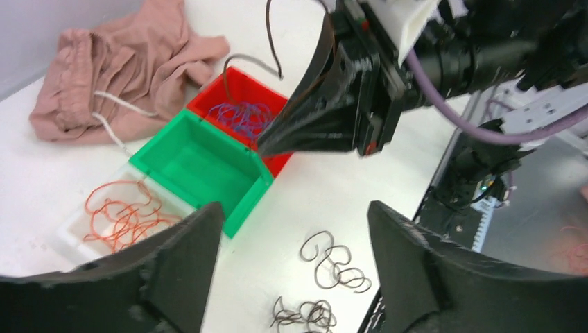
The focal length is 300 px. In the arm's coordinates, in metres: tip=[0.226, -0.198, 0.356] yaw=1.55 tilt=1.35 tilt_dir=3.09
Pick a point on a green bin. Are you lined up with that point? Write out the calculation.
Green bin: pixel (201, 163)
Going straight down, the gripper lands at: (264, 280)
Gap right in the image: about -0.117 m
Gap up in the image: about 0.190 m
Image right, in the arm's axes = (cos(yaw), sin(yaw)) = (cos(1.55), sin(1.55)) = (0.021, 1.000)
Image up, in the arm's axes = (-sin(yaw), cos(yaw)) = (-1.000, 0.021)
Move = gap right * image right + gap up * image up = -0.117 * (0.021, 1.000) + 0.190 * (-1.000, 0.021) = (-0.192, -0.113) m
Goal = tip + move = (0.226, -0.198) + (-0.192, -0.113) = (0.034, -0.311) m
Distance to move = sqrt((-0.192)^2 + (-0.113)^2) = 0.223 m
Lined up (within 0.02 m)? 0.223 >= 0.02, so no
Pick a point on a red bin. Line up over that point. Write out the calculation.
Red bin: pixel (243, 78)
Going straight down, the gripper lands at: (264, 280)
Gap right in the image: about -0.055 m
Gap up in the image: about 0.327 m
Image right, in the arm's axes = (cos(yaw), sin(yaw)) = (cos(1.55), sin(1.55)) = (0.021, 1.000)
Image up, in the arm's axes = (-sin(yaw), cos(yaw)) = (-1.000, 0.021)
Move = gap right * image right + gap up * image up = -0.055 * (0.021, 1.000) + 0.327 * (-1.000, 0.021) = (-0.328, -0.048) m
Goal = tip + move = (0.226, -0.198) + (-0.328, -0.048) = (-0.102, -0.246) m
Distance to move = sqrt((-0.328)^2 + (-0.048)^2) = 0.331 m
Lined up before the move (within 0.02 m)? 0.331 >= 0.02, so no
